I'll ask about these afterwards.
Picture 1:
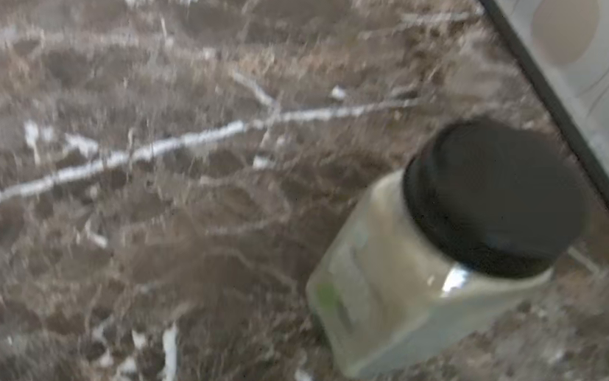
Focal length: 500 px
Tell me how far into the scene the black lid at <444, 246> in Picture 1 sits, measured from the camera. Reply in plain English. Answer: The depth is 150 mm.
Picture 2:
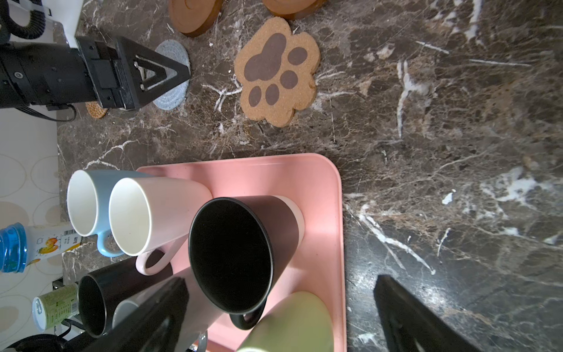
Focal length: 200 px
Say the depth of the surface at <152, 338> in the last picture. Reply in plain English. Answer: That's 73 mm.
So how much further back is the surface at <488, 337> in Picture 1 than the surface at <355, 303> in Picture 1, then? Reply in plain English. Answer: 61 mm.
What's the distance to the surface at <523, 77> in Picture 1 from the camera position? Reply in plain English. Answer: 363 mm, roughly.
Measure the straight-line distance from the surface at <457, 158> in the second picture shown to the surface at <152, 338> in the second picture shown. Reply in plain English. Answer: Just about 243 mm.
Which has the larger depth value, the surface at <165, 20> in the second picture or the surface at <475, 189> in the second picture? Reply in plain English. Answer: The surface at <165, 20> in the second picture is farther.
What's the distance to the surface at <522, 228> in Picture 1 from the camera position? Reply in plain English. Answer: It's 147 mm away.
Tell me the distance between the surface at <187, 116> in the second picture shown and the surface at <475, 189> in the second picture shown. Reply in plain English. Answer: approx 373 mm
